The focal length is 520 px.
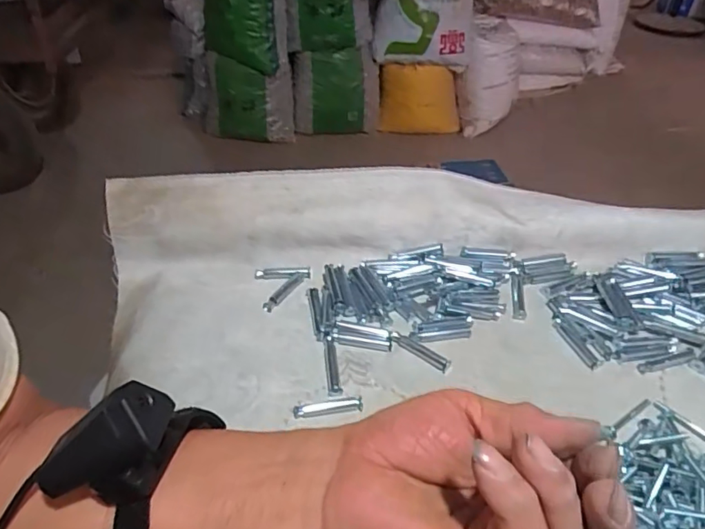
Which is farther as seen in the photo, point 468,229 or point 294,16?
point 294,16

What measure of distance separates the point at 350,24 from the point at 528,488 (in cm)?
177.9

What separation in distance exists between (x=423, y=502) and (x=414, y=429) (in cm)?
3.3

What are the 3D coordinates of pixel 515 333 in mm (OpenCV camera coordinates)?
(157, 67, 499)

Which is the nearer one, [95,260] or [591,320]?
[591,320]

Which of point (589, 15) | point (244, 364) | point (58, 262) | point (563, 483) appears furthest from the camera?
point (589, 15)

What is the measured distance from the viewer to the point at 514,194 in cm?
57.1

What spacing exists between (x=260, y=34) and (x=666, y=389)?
5.167 ft

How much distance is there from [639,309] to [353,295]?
0.281 meters

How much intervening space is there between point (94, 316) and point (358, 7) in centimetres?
126.6

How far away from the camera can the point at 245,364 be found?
1.484 feet

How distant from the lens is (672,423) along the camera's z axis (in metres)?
0.427

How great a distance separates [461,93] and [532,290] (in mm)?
1684

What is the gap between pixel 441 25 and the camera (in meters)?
1.809

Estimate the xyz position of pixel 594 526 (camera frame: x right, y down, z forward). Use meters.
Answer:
(0.097, 0.104, 0.207)

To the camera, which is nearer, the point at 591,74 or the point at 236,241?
the point at 236,241

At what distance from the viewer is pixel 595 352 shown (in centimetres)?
47.7

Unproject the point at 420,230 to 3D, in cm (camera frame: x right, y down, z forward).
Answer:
(6.9, -3.5, 52.9)

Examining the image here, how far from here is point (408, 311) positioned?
500 millimetres

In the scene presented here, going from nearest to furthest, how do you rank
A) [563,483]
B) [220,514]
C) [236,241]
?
1. [563,483]
2. [220,514]
3. [236,241]

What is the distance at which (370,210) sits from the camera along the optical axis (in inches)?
20.82

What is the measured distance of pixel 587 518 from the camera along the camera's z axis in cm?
20.7

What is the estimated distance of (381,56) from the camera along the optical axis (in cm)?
184.7
